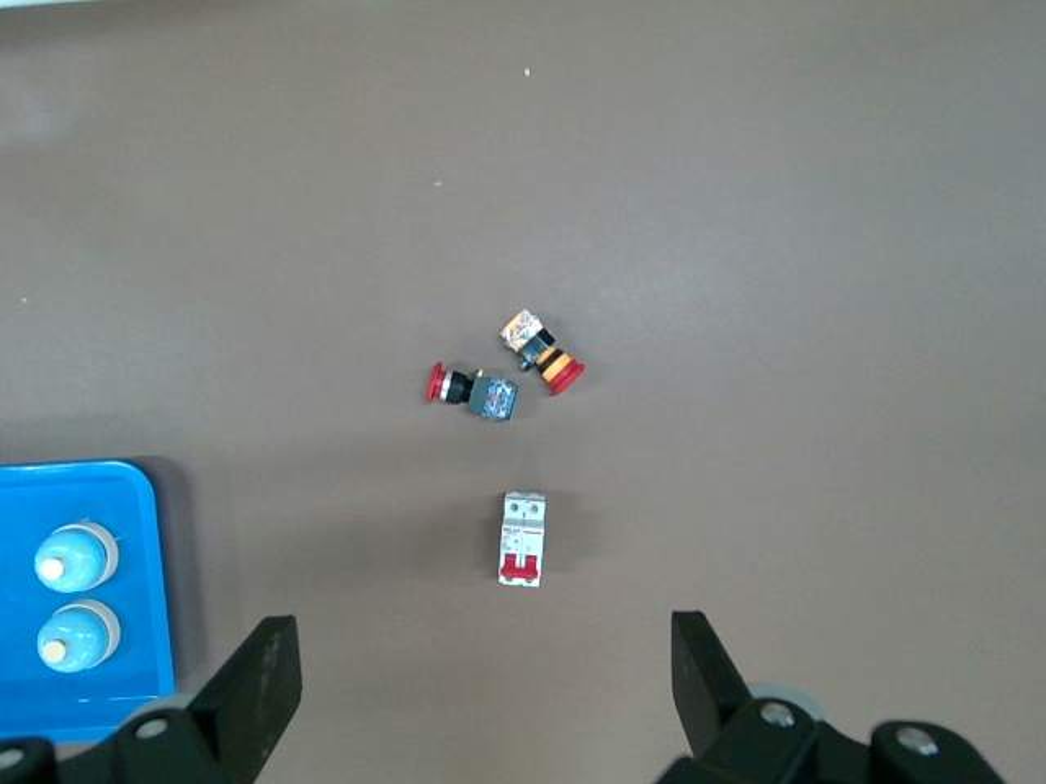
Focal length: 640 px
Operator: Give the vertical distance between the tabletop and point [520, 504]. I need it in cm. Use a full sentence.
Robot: Point [520, 504] is 4.0cm above the tabletop.
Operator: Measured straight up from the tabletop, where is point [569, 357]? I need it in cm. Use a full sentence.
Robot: Relative to the tabletop, the height of point [569, 357] is 2.5cm.
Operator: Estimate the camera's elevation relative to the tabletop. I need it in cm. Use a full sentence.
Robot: The camera is 58.4cm above the tabletop.
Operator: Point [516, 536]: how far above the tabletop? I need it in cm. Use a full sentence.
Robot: Point [516, 536] is 6.3cm above the tabletop.
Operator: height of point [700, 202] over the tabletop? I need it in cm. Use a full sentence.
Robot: Relative to the tabletop, the height of point [700, 202] is 0.0cm.
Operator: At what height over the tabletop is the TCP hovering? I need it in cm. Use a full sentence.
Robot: The tool tip's height over the tabletop is 42.5cm.
